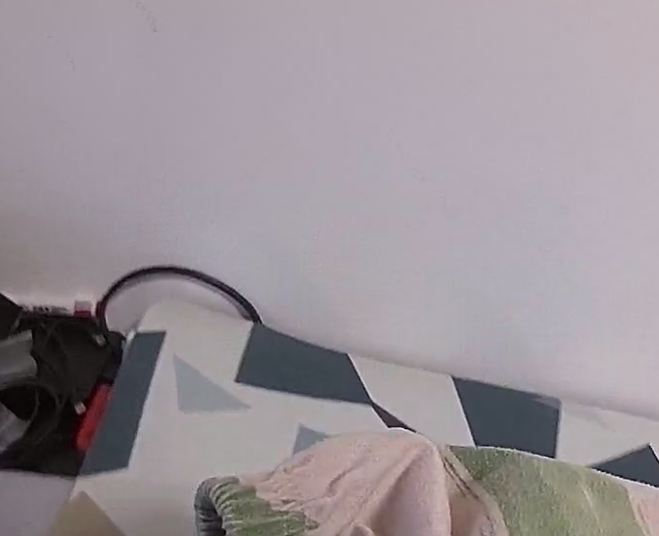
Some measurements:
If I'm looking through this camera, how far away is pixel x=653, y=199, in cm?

42.8

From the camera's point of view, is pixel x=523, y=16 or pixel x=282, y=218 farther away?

pixel x=282, y=218

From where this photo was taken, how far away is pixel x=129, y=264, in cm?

45.5

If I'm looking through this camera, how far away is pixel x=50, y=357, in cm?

42.0

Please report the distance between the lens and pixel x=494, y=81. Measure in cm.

39.8

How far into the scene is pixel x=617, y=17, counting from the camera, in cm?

37.2

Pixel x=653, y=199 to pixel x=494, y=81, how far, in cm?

16.0

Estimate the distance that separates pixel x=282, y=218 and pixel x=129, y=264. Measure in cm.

12.4

